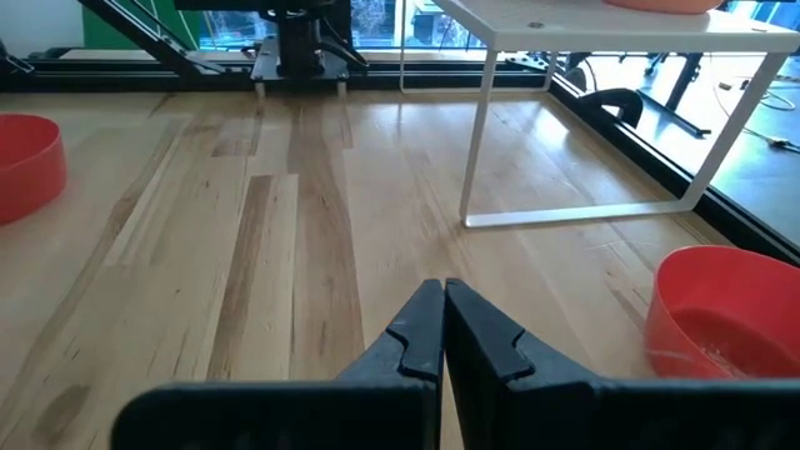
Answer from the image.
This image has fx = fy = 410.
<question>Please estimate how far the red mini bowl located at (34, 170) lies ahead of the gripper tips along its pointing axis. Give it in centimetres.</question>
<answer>21.0</answer>
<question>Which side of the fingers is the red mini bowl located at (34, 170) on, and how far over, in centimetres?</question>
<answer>left 29.9</answer>
